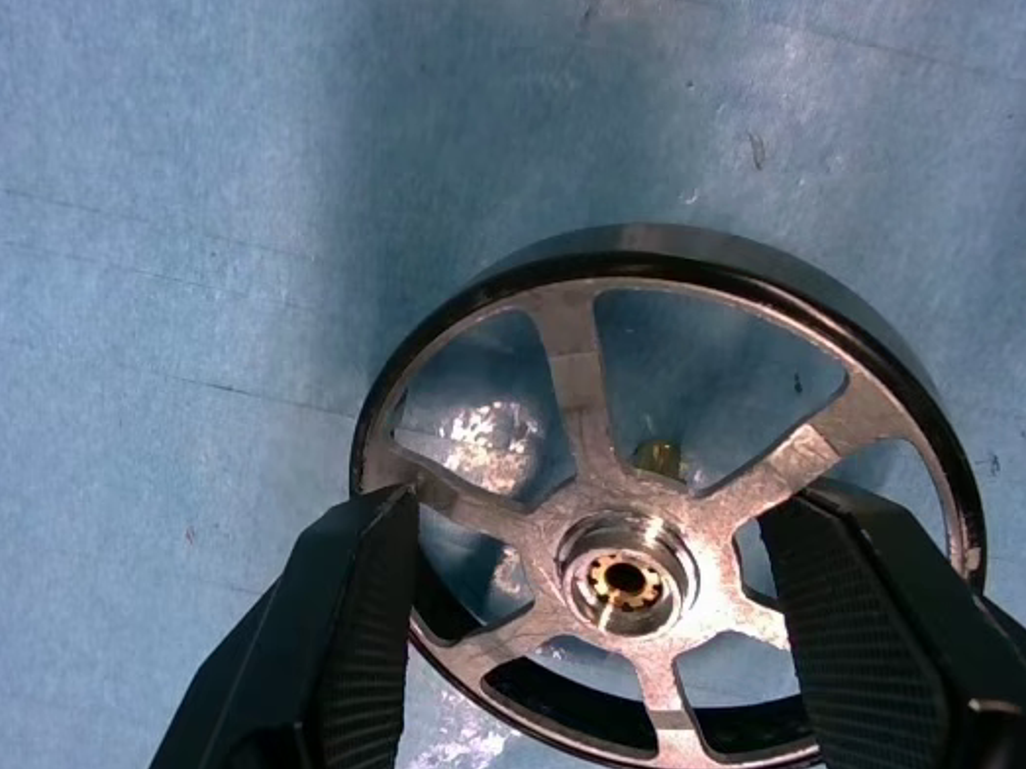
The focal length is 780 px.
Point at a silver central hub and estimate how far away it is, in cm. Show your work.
Location: (626, 569)
Edges: (560, 574), (693, 574)
Apparent size = 693 - 560 = 133 px
Physical size ~ 1.8 cm
Depth = focal length * physical size / apparent size = 780 * 1.8 / 133 = 10.6 cm
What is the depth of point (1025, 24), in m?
0.10
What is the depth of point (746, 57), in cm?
10.0
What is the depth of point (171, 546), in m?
0.13
